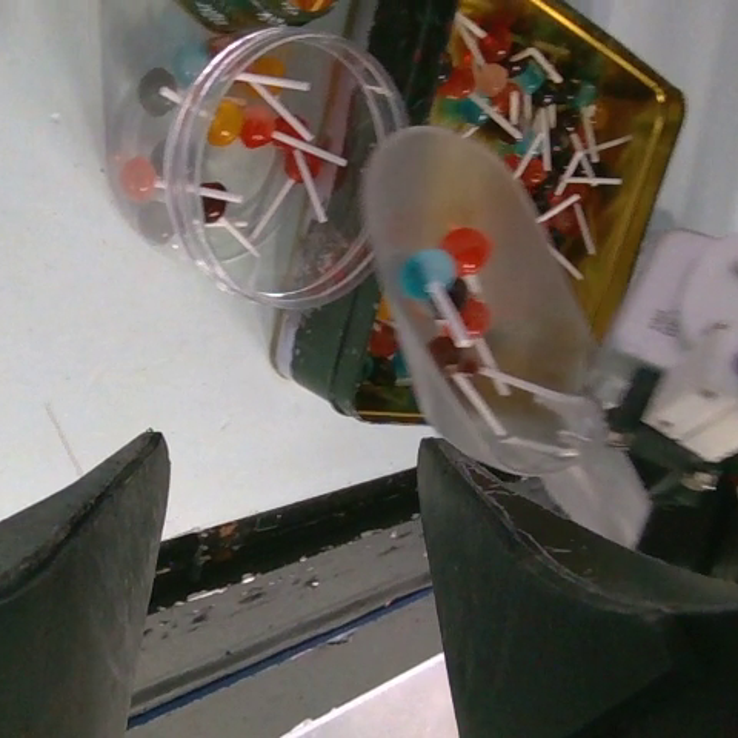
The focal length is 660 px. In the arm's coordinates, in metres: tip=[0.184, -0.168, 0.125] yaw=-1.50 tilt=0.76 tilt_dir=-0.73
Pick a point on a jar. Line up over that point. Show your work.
Jar: at (239, 149)
Going straight down, the gripper lands at: (105, 318)
Offset right in the image ≈ 0.058 m
Offset up in the image ≈ 0.057 m
Image right, in the arm's axes = (cos(yaw), sin(yaw)) = (cos(-1.50), sin(-1.50)) = (0.071, -0.997)
Image up, in the arm's axes = (-sin(yaw), cos(yaw)) = (0.997, 0.071)
Move = offset right · image right + offset up · image up = 0.058 · (0.071, -0.997) + 0.057 · (0.997, 0.071) = (0.061, -0.054) m
Target = tip + move = (0.184, -0.168) + (0.061, -0.054) = (0.245, -0.222) m
Distance to move = √(0.061² + (-0.054)²) = 0.081 m
Lined up before the move (within 0.02 m)? 0.081 ≥ 0.02, so no
